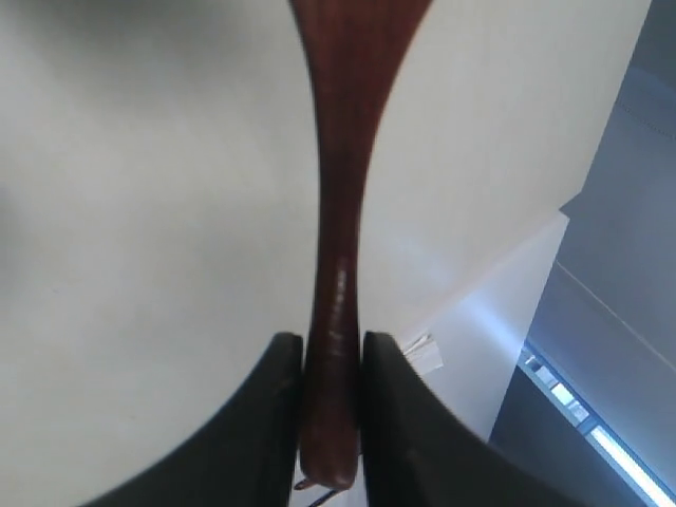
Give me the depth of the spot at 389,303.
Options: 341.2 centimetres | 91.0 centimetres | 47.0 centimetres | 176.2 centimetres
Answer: 47.0 centimetres
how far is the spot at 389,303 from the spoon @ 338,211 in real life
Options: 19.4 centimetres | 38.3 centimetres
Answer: 38.3 centimetres
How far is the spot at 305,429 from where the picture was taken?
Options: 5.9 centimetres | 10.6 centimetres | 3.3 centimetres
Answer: 10.6 centimetres
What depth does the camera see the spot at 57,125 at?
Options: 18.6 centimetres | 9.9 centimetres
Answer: 18.6 centimetres
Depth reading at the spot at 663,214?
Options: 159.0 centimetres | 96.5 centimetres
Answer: 96.5 centimetres
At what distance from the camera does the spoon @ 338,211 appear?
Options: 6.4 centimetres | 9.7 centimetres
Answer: 9.7 centimetres
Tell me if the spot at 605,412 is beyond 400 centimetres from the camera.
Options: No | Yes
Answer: No
